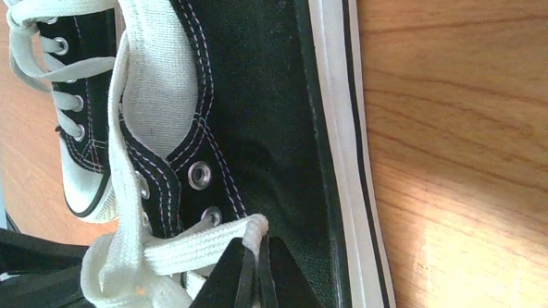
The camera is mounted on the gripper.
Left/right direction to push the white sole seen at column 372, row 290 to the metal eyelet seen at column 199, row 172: left.
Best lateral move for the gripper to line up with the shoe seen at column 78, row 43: left.
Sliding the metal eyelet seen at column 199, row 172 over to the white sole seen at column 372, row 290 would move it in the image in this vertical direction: down.
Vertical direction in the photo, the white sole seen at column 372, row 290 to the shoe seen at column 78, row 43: up.
